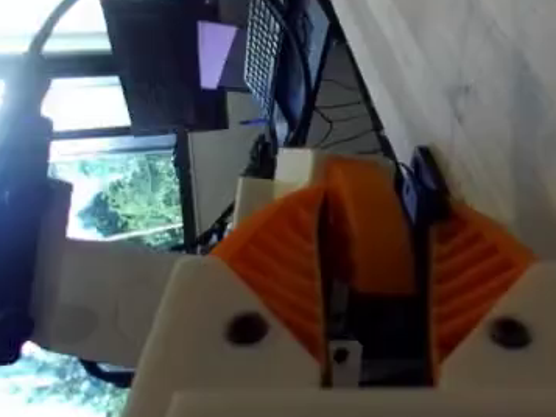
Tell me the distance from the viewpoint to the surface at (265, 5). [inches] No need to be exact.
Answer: 40
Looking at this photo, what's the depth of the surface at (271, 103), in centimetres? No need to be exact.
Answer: 116
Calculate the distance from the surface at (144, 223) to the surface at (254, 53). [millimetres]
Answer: 2160
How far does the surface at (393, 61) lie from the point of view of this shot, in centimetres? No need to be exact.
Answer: 55
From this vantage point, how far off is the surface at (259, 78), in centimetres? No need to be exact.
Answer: 117
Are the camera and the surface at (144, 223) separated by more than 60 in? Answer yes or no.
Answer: yes
